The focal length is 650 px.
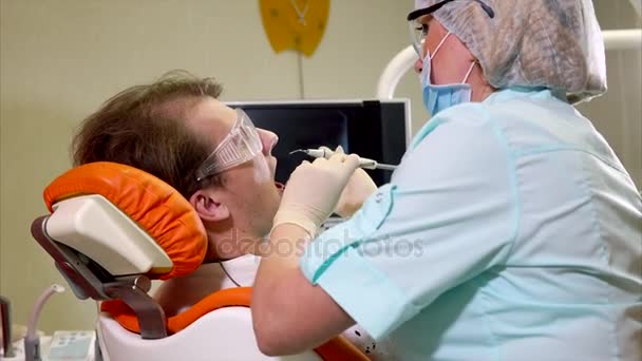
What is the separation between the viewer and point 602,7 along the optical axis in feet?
7.79

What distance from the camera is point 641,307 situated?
0.91 m

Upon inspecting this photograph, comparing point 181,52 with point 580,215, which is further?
point 181,52

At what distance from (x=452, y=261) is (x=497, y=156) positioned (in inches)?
5.6

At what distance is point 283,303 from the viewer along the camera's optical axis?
32.4 inches

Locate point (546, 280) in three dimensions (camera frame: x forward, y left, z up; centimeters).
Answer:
(83, -29, -13)

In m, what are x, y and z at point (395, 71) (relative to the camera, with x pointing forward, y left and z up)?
(1.91, -0.22, 0.32)

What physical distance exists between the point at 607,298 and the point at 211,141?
74 cm

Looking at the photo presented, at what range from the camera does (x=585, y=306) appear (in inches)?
33.2

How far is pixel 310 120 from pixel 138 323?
1018mm

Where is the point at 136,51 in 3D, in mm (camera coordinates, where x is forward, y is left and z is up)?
(2494, 712, 500)

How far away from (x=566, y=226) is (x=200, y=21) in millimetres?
2040

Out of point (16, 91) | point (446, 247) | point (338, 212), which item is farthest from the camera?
point (16, 91)

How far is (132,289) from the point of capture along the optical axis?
108cm

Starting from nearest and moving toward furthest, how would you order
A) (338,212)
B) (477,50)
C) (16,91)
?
(477,50) → (338,212) → (16,91)

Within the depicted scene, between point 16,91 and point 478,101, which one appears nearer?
point 478,101

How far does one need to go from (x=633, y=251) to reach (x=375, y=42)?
6.69ft

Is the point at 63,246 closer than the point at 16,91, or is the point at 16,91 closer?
the point at 63,246

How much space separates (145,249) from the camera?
104 centimetres

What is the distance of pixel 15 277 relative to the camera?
2391 millimetres

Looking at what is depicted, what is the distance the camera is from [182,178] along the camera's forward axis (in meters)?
1.23

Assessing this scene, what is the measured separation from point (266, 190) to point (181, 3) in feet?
4.91

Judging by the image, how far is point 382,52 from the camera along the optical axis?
2818mm
